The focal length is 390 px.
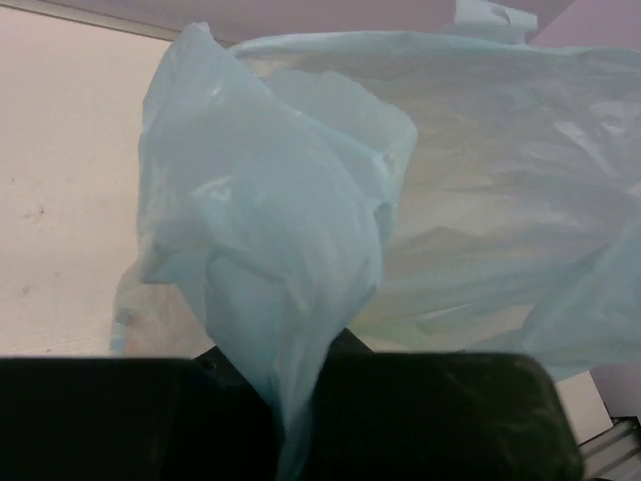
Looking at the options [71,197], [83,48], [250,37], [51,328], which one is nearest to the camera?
[51,328]

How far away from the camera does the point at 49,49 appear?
503 millimetres

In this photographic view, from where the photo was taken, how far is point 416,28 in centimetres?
69.4

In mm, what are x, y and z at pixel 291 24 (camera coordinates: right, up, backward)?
(-40, 359, -628)

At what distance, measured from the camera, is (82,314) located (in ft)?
1.286

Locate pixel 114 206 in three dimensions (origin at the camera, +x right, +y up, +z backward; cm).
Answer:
(-23.4, 4.6, -45.1)

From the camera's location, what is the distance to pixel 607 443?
638 mm

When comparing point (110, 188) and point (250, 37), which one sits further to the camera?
point (250, 37)

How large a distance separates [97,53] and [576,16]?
2.673 feet

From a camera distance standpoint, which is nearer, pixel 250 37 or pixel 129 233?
pixel 129 233

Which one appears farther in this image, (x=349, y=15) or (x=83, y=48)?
(x=349, y=15)

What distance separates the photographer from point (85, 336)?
15.17 inches

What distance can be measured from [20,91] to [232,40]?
1.023 ft

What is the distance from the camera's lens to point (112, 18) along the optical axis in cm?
54.8

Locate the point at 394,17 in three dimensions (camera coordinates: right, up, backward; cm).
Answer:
(13.2, 39.0, -66.0)

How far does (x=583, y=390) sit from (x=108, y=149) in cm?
83.3

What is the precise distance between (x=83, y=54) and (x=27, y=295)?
340mm

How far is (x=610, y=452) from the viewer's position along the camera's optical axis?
24.88 inches

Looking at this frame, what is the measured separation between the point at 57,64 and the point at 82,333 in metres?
0.355

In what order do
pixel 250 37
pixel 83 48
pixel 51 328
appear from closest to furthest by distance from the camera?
1. pixel 51 328
2. pixel 83 48
3. pixel 250 37

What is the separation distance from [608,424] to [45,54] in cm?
102.4

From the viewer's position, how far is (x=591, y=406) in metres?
0.664

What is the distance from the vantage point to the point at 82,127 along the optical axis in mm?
476
